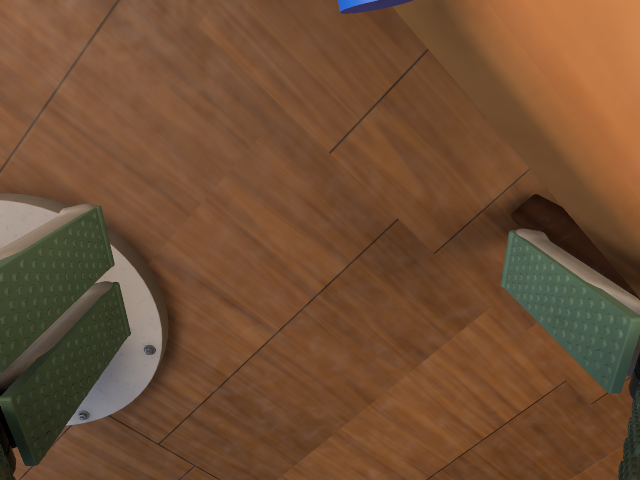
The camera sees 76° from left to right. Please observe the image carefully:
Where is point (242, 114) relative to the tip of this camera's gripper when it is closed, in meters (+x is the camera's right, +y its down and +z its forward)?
(-0.143, -0.247, 0.599)

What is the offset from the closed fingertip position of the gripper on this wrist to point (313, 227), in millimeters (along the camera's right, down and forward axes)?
(-11, -37, 690)

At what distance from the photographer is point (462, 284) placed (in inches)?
36.69

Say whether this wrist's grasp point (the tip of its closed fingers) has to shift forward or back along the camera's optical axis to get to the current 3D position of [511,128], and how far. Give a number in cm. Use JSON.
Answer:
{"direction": "back", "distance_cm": 5.9}

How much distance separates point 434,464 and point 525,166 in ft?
2.749

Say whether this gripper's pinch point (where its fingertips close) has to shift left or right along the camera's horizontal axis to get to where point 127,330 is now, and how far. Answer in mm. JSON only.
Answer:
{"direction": "left", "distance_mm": 81}

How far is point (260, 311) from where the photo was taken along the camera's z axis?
0.937 meters

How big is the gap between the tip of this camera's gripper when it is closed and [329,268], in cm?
73.0

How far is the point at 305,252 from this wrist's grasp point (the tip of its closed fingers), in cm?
71.2

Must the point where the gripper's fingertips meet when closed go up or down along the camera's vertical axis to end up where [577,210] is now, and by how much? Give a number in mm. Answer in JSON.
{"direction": "up", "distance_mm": 20}

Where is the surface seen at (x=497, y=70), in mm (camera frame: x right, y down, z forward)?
(40, -38, 93)

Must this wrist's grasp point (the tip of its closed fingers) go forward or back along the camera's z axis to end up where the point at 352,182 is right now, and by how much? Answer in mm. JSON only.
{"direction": "forward", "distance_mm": 657}

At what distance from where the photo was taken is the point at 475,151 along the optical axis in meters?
0.819

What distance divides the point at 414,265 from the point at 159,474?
35.03 inches

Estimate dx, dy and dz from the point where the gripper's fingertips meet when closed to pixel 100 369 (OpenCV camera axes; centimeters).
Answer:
(-8.1, 3.9, -1.7)

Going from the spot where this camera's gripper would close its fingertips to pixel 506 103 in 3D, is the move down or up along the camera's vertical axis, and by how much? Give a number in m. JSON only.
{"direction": "up", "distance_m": 0.045}

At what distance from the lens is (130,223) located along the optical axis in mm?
846

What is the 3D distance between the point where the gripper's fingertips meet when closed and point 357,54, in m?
0.669

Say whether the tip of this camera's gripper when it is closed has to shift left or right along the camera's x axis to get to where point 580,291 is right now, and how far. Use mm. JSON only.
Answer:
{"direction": "right", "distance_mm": 85}

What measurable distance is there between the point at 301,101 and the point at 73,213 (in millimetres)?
671
